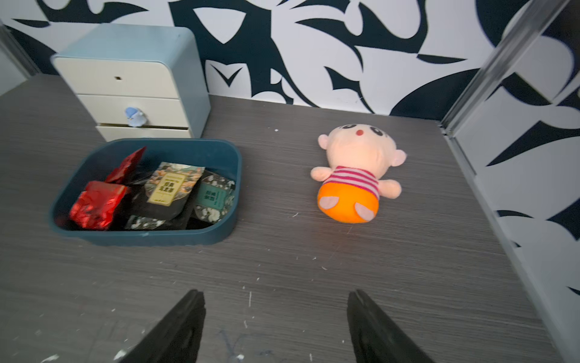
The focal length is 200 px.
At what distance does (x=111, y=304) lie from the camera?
26.0cm

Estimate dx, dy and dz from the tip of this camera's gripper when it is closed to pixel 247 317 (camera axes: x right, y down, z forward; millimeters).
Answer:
(-44, 107, 159)

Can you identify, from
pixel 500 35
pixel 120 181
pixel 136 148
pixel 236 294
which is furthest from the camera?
pixel 500 35

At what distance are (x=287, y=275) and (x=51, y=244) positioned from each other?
35.7 centimetres

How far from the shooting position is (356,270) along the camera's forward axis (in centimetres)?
29.0

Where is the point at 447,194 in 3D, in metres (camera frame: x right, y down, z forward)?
(0.311, 0.020, 0.379)

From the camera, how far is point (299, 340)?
24.2cm

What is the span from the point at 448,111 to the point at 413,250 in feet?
1.368

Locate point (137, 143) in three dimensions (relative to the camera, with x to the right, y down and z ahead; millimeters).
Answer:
(-244, -62, 344)

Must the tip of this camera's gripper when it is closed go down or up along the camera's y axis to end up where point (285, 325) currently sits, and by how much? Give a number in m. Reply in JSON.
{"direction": "down", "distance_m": 0.113}

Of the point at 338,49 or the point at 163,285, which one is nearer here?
the point at 163,285

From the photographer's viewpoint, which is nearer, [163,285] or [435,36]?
[163,285]

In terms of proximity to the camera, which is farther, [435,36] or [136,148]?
[435,36]

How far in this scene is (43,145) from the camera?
42.6 cm

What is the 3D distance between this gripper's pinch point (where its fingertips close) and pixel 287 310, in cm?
19.3

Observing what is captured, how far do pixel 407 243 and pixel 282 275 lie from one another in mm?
200

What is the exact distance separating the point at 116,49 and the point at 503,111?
0.722 metres

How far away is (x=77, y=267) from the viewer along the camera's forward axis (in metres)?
0.286

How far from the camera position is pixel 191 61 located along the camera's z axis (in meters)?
0.377

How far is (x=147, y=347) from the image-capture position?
0.064 m

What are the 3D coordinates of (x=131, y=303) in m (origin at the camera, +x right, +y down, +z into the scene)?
(-0.193, 0.144, 0.261)

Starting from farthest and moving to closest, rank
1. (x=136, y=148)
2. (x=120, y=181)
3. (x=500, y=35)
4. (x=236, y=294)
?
(x=500, y=35) > (x=136, y=148) > (x=120, y=181) > (x=236, y=294)

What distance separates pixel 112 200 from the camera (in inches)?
10.55

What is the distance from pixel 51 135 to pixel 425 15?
820mm

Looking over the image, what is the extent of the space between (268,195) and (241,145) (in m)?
0.141

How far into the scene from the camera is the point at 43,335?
9.46 inches

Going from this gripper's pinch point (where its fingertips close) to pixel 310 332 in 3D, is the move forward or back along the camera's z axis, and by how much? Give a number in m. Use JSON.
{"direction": "forward", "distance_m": 0.151}
